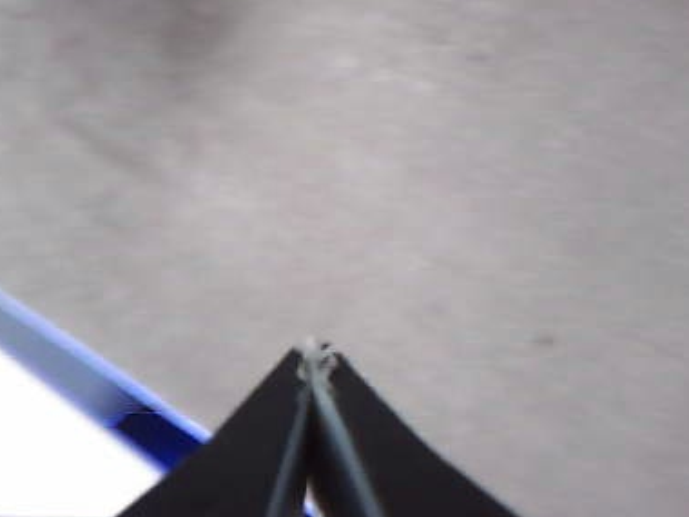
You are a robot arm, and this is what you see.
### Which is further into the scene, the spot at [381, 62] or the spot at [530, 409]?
the spot at [381, 62]

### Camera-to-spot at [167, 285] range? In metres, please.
around 0.457 m

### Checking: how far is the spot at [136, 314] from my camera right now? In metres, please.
around 0.455 m

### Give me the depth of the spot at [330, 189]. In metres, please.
around 0.456 m

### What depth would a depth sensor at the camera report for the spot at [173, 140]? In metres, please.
around 0.481 m

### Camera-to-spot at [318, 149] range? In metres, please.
around 0.464 m

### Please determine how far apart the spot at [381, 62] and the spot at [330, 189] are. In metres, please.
around 0.083 m

